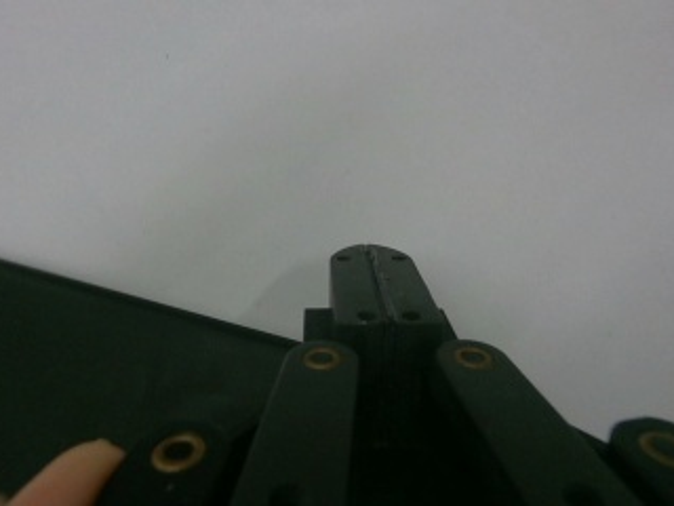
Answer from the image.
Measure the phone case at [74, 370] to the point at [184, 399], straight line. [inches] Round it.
The distance is about 1 inch.
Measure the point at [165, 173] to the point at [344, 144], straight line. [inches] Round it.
The distance is about 2 inches.
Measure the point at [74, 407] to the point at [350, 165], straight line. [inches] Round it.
The distance is about 4 inches.
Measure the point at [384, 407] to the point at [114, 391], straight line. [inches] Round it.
The distance is about 2 inches.
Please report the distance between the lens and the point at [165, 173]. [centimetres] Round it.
Estimated at 14 centimetres.
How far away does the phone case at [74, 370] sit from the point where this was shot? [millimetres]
Roughly 99 millimetres.
